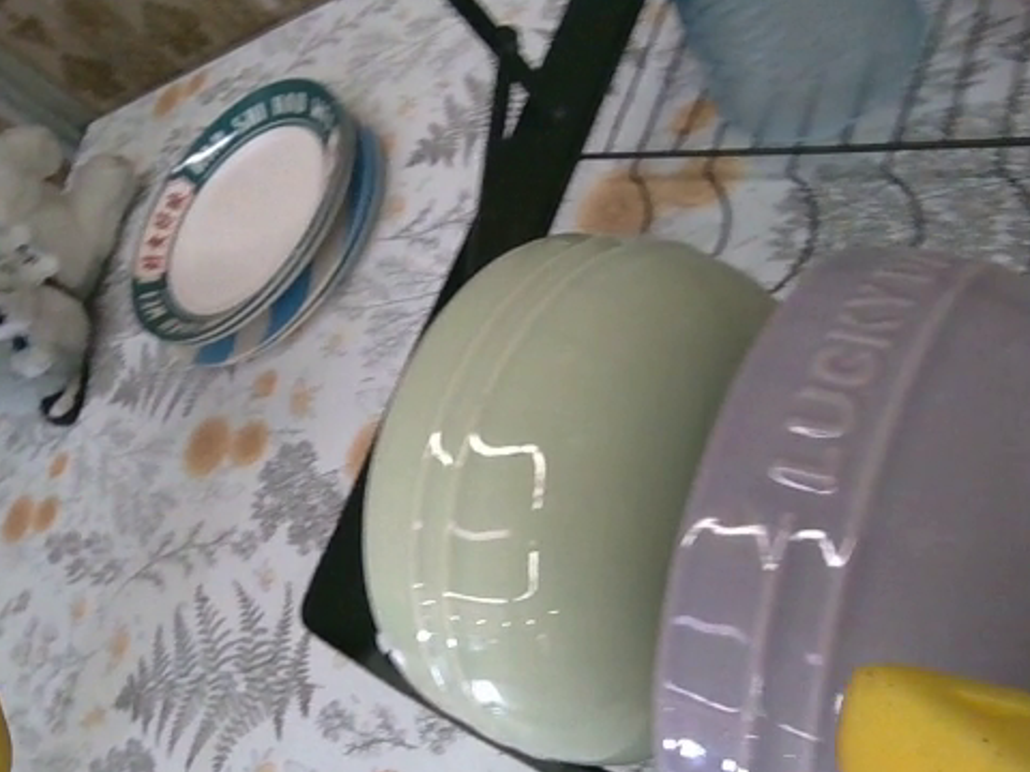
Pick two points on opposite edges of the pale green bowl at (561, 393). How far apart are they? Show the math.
Real size: about 13.1 cm
Opposite edges: (477, 731), (611, 238)
Size in pixels = sqrt((611 - 477)^2 + (731 - 238)^2) = 511 px
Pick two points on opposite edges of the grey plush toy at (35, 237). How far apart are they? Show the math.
Real size: about 23.5 cm
Opposite edges: (29, 415), (40, 130)
Size in pixels = sqrt((40 - 29)^2 + (415 - 130)^2) = 285 px
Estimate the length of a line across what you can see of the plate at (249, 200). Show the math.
Real size: about 19.5 cm
Opposite edges: (149, 327), (334, 99)
Size in pixels = sqrt((334 - 149)^2 + (327 - 99)^2) = 294 px
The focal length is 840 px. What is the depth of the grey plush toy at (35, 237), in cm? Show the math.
Depth = focal length * real size / size in pixels = 840 * 23.5 / 285 = 69.3 cm
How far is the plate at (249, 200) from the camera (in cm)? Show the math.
Depth = focal length * real size / size in pixels = 840 * 19.5 / 294 = 55.7 cm
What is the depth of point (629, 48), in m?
0.449
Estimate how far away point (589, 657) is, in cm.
18.9
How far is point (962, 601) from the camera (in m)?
0.135
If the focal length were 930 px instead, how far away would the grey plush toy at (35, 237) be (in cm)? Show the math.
Depth = focal length * real size / size in pixels = 930 * 23.5 / 285 = 76.7 cm
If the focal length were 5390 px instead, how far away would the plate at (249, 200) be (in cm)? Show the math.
Depth = focal length * real size / size in pixels = 5390 * 19.5 / 294 = 357.5 cm
